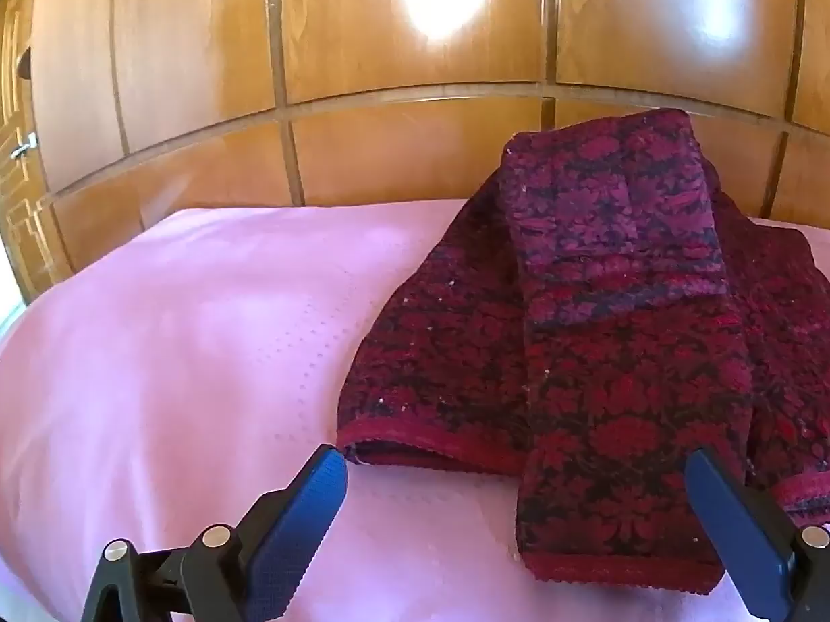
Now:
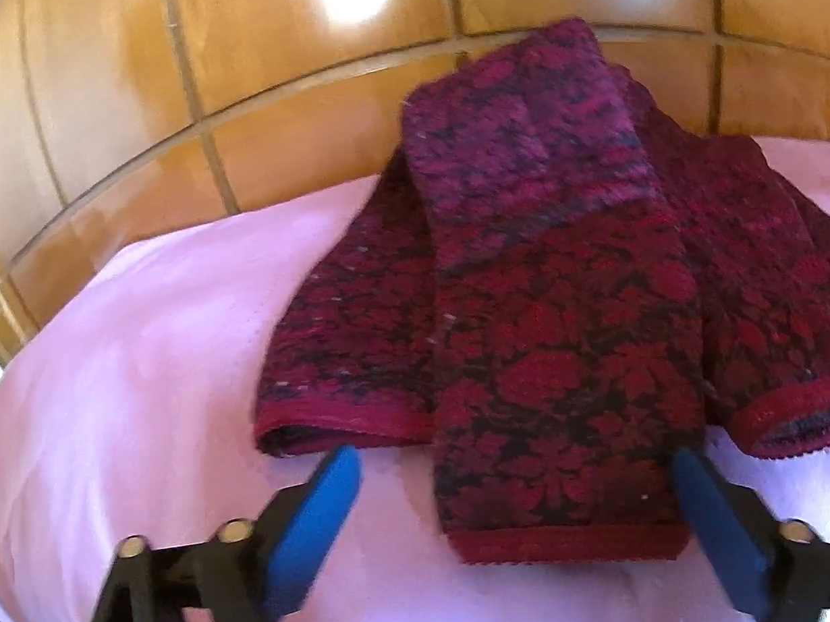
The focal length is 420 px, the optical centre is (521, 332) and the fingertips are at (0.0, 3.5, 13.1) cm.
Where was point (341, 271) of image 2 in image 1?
[430, 300]
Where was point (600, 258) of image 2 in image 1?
[680, 345]
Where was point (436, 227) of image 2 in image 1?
[527, 279]
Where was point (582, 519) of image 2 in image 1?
[645, 552]
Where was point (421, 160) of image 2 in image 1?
[520, 213]
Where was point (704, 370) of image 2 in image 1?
[748, 450]
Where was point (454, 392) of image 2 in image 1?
[550, 439]
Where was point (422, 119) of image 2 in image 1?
[525, 173]
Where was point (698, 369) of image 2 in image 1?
[744, 448]
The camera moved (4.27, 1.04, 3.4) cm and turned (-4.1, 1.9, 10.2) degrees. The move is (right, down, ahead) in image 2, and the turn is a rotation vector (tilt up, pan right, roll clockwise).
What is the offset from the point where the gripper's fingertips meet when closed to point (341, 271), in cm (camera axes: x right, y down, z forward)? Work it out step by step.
In image 1: (430, 300)
Lens distortion: too large to triangulate
Estimated depth ≈ 26.8 cm
Right of the camera ≈ -12.4 cm
Down from the camera ≈ -4.2 cm
Offset = (right, down, depth) − fingertips = (-12.4, -4.2, 26.8) − (0.0, 3.5, 13.1) = (-12.4, -7.7, 13.7) cm
Between the fingers? no
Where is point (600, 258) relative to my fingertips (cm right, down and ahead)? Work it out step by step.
In image 1: (680, 345)
Lens distortion: too large to triangulate
Estimated depth ≈ 18.8 cm
Right of the camera = (x − centre x) × depth / focal length = (600 − 521) × 18.8 / 420 = 3.5 cm
Down from the camera = (y − centre y) × depth / focal length = (258 − 332) × 18.8 / 420 = -3.3 cm
Offset = (right, down, depth) − fingertips = (3.5, -3.3, 18.8) − (0.0, 3.5, 13.1) = (3.5, -6.8, 5.7) cm
Between the fingers? no
